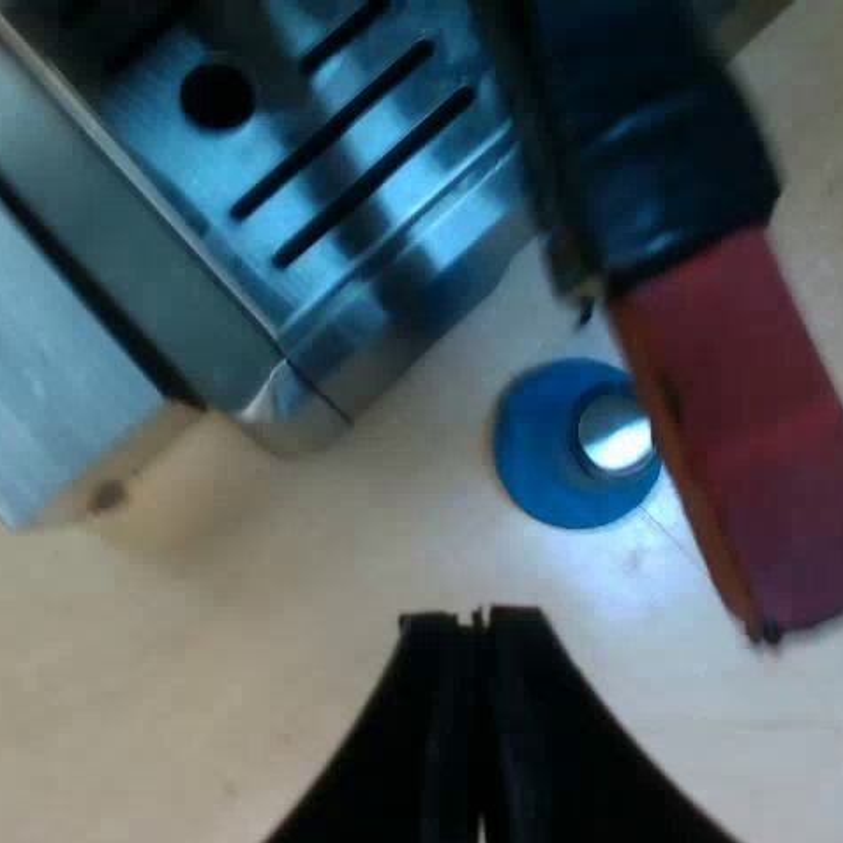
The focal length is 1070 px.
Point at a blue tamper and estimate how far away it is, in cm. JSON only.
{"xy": [577, 445], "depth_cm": 25.6}
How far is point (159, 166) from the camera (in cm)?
26.8
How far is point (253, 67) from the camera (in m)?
0.27
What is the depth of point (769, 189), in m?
0.13
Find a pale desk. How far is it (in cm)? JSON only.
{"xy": [140, 706], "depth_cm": 32.1}
